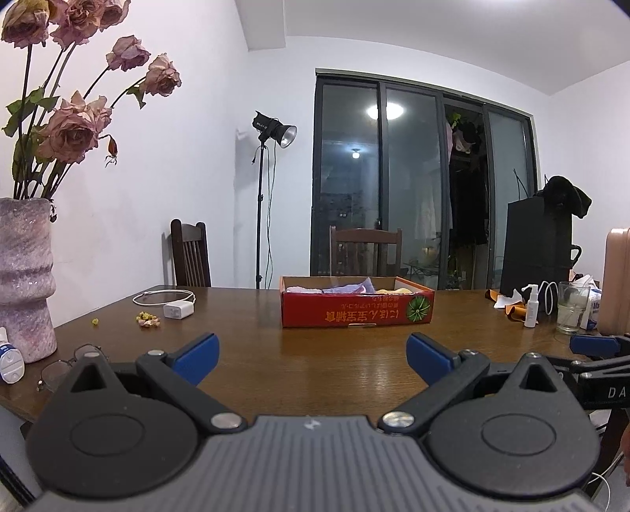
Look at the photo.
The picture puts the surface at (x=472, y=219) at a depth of 2470 mm.
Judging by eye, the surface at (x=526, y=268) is 712 mm from the camera.
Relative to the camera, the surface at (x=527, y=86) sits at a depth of 2149 mm.
